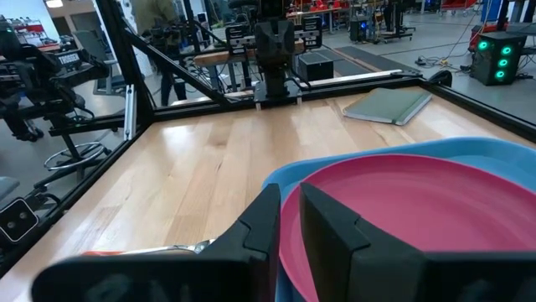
After a horizontal flip (left swapped with right), which half of the image would the part of the pink plate near (445, 205) be in, left or right?
=> Left.
Is the tray near (503, 158) closer to the image's right edge than to its left edge?
=> Yes.
